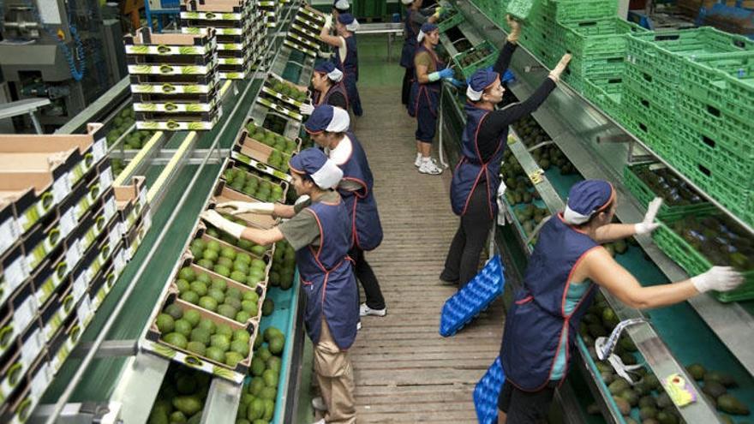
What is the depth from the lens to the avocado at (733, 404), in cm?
304.3
